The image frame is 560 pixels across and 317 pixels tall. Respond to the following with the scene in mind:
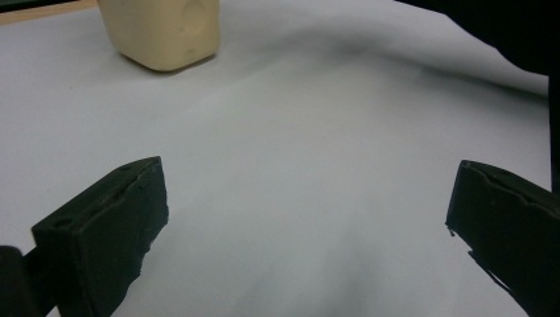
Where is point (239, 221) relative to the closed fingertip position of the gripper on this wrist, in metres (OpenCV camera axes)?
(-0.032, 0.033, 0.047)

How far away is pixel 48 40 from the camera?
0.283m

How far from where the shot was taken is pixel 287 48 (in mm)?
332

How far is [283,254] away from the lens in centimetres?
14.8

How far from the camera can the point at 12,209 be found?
14.9 cm

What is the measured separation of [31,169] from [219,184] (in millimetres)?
111

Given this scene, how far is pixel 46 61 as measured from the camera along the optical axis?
25.5 cm

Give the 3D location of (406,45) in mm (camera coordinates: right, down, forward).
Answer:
(167, -151, 379)

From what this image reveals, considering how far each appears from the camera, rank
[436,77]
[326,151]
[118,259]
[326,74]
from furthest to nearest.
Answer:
[436,77] → [326,74] → [326,151] → [118,259]

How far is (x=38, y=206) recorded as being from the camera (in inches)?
5.95

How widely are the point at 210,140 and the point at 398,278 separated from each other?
144mm

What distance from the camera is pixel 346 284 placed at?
0.140 m

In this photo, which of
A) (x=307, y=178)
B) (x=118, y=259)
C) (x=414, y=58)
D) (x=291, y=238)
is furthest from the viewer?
(x=414, y=58)

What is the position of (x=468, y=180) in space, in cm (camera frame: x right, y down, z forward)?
(5.2, 0.6, 7.9)

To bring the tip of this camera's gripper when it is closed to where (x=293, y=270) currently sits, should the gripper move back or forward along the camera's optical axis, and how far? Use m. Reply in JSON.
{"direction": "forward", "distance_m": 0.031}

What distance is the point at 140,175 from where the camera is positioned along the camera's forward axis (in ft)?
0.245

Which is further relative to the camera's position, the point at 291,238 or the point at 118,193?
the point at 291,238

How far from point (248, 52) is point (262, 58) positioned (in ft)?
0.066

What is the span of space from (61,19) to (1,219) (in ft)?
0.932

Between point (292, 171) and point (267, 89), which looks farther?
point (267, 89)

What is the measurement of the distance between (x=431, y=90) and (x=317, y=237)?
225mm

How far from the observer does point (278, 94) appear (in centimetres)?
25.8

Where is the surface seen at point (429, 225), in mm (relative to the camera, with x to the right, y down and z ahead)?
(90, 40, 172)

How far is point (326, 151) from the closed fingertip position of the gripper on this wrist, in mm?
101

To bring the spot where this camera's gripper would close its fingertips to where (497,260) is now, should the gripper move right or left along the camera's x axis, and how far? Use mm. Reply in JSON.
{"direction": "right", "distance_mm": 45}

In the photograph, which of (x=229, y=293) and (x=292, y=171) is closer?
(x=229, y=293)

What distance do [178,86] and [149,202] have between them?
0.642ft
